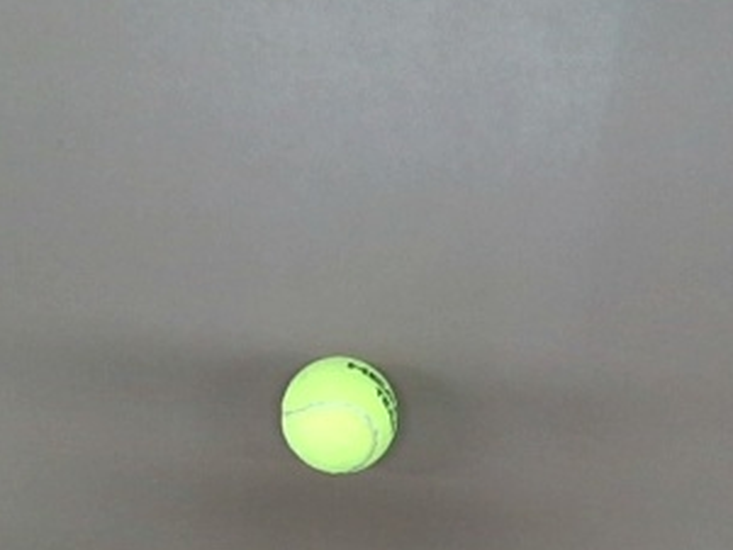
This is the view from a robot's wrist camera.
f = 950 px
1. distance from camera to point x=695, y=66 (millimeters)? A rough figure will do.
535
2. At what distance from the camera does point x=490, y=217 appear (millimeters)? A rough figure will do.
551
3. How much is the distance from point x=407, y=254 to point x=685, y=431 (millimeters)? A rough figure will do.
200
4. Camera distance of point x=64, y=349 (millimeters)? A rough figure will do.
571
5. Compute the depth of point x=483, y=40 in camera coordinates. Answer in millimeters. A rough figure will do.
537
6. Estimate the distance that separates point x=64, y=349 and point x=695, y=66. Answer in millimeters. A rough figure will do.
405
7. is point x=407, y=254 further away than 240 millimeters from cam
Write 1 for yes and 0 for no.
1
